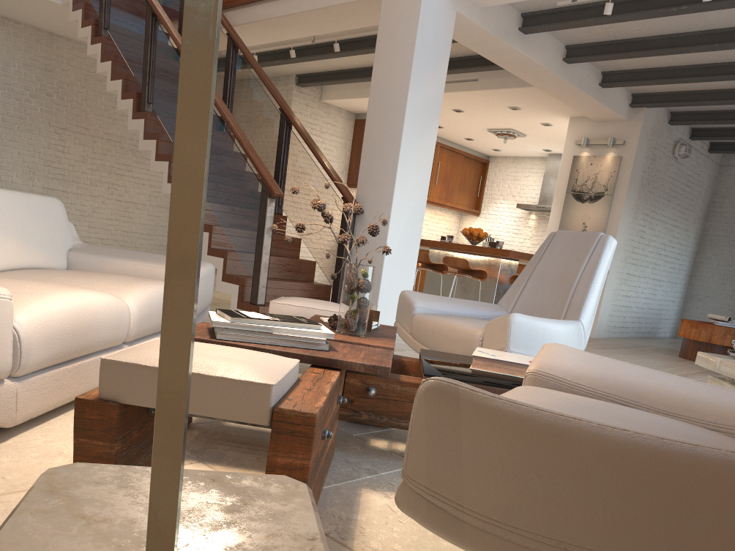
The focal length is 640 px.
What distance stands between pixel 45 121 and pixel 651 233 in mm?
8471

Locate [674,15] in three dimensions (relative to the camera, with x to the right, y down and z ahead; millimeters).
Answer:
(2480, -2060, 5640)

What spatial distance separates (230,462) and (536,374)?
99cm

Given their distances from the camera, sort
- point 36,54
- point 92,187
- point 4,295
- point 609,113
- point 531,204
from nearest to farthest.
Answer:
point 4,295 < point 609,113 < point 36,54 < point 92,187 < point 531,204

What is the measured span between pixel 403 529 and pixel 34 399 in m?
1.25

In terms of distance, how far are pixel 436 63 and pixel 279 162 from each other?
5.71 feet

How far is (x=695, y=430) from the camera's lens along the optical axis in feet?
4.79

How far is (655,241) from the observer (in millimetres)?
9475

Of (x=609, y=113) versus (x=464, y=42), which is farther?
(x=609, y=113)

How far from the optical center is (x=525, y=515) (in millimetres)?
949

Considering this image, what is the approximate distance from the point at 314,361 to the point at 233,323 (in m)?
0.28

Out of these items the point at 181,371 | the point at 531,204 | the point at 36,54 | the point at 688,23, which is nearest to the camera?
the point at 181,371

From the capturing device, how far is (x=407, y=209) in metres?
5.71

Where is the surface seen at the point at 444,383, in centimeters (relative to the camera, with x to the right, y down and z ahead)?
(13, 18, 104)

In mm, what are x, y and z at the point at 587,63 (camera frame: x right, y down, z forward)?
(2409, -2273, 7547)

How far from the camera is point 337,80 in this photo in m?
9.48

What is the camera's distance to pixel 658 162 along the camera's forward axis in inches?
355

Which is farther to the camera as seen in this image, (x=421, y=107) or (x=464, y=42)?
(x=464, y=42)

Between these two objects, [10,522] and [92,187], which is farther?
[92,187]

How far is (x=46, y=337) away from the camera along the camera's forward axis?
6.57ft

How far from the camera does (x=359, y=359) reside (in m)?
2.00

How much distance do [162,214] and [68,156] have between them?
158cm

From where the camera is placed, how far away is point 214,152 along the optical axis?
571 cm
